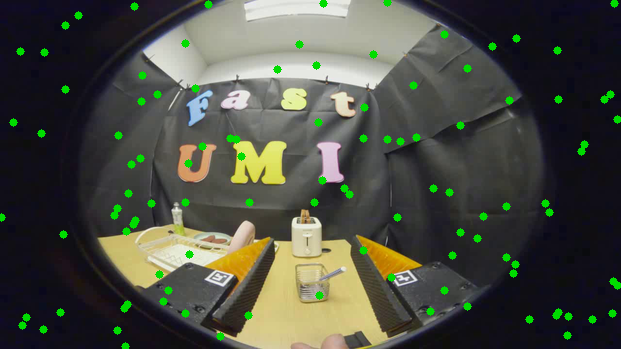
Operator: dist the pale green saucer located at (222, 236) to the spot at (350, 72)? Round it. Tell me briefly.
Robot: They're about 182 cm apart.
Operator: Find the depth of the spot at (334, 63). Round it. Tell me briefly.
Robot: It's about 108 cm away.
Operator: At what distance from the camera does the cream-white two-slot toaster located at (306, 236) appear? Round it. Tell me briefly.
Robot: Maybe 56 cm.
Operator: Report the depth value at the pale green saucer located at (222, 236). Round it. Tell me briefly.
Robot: Roughly 68 cm from the viewpoint.
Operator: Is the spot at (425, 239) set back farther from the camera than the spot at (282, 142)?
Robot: nope
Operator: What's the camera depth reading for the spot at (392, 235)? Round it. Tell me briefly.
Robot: About 89 cm from the camera.
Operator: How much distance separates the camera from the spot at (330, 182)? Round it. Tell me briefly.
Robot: Its depth is about 98 cm.
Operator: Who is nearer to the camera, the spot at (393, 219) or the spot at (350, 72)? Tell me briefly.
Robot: the spot at (393, 219)
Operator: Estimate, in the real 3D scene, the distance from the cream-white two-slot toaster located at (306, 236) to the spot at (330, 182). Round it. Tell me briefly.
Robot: Estimated: 49 cm.
